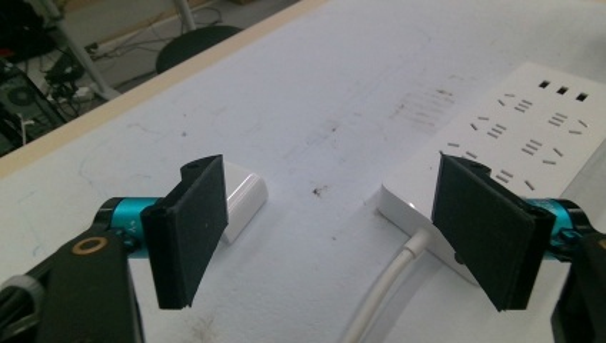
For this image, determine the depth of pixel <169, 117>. about 33.5cm
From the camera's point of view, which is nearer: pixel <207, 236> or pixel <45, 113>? pixel <207, 236>
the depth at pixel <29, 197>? about 27.5cm
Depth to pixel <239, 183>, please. about 22.4cm
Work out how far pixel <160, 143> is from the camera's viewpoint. about 30.7cm
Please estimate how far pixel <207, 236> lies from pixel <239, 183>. about 13.9cm
